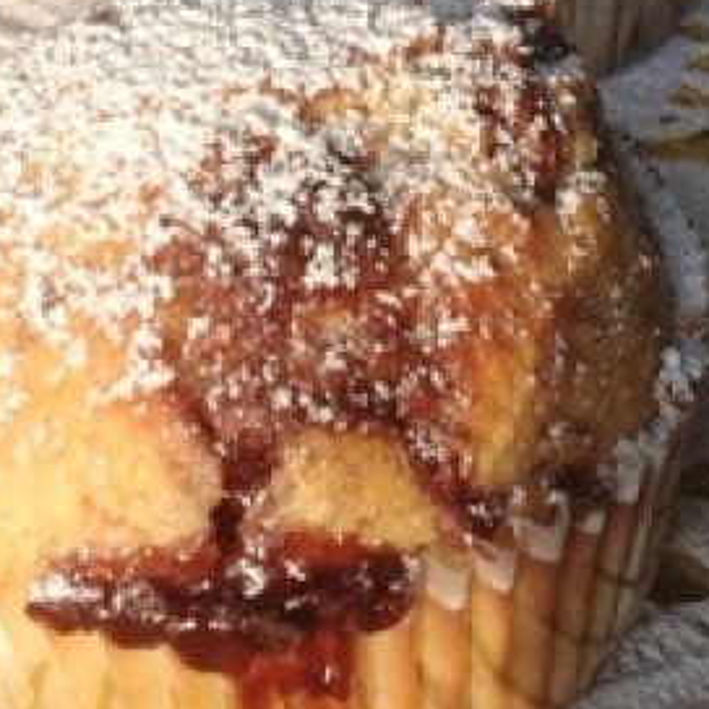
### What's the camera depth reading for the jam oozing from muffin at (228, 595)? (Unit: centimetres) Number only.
28

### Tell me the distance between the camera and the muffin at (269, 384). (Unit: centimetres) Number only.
28

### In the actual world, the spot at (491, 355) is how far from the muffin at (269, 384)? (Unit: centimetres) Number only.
2

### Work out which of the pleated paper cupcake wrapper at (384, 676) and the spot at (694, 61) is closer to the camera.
pleated paper cupcake wrapper at (384, 676)

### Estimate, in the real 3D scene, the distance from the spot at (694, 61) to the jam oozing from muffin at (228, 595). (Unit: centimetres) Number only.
13

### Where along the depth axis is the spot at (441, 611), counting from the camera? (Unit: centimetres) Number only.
28

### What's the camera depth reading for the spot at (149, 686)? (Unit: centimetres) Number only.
28

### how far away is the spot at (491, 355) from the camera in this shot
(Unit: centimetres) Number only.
29

